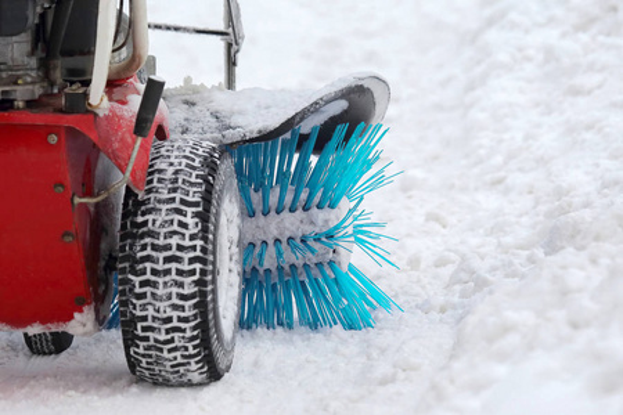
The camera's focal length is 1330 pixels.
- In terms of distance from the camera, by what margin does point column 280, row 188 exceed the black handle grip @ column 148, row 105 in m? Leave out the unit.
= 0.67
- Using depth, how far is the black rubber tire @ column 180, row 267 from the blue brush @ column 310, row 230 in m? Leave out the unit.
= 0.64
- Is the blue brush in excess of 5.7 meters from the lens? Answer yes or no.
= No.
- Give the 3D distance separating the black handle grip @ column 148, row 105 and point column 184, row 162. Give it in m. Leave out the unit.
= 0.18
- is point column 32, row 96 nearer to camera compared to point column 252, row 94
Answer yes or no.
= Yes.
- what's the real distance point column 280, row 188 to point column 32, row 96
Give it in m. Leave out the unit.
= 0.77
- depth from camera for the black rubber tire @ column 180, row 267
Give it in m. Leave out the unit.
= 2.08
